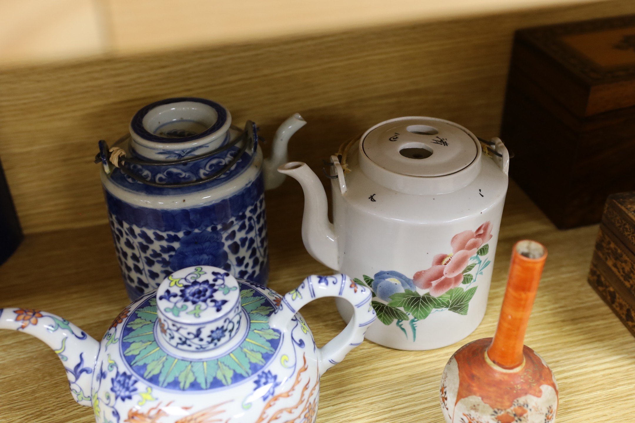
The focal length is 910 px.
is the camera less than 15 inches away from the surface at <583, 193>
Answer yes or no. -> No.
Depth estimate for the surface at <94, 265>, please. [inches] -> 31.2
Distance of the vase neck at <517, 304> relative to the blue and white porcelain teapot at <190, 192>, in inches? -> 9.9
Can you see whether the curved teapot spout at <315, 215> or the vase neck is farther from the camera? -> curved teapot spout
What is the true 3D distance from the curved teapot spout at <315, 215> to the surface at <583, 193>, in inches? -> 10.5
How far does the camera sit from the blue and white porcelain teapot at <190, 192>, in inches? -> 26.2
